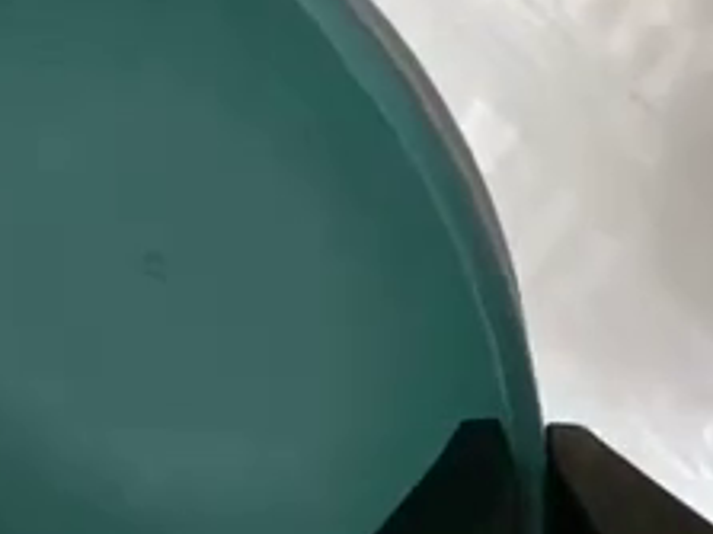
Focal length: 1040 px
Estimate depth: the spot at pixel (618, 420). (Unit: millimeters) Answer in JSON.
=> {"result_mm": 294}
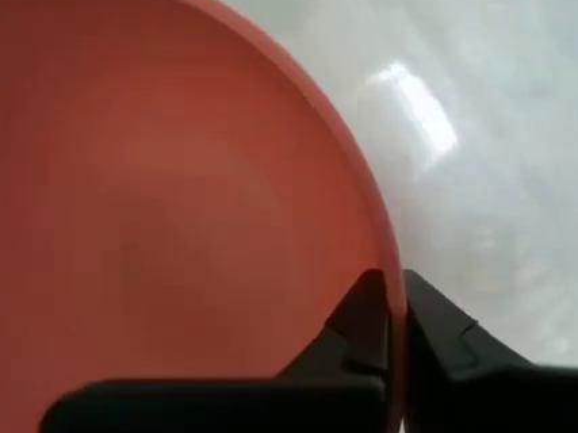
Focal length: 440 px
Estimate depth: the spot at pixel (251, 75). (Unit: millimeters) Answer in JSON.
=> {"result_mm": 118}
